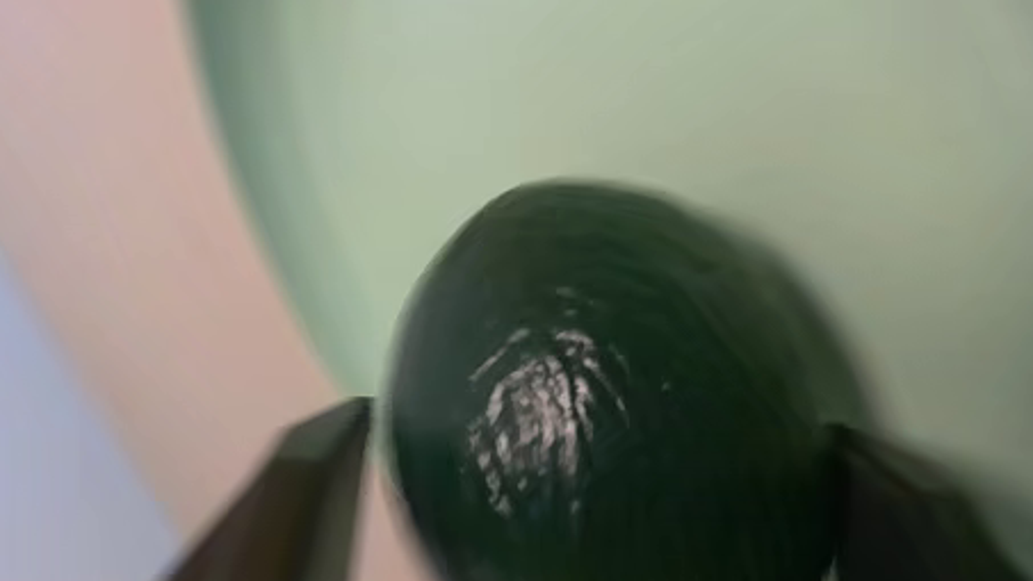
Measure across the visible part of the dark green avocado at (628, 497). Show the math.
True span ≈ 5.8 cm
Opposite edges: (393, 454), (831, 535)
Span in the image = √((831 - 393)² + (535 - 454)²) = 445 px
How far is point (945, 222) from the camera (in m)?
0.104
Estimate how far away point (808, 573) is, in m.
0.114
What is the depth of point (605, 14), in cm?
12.6
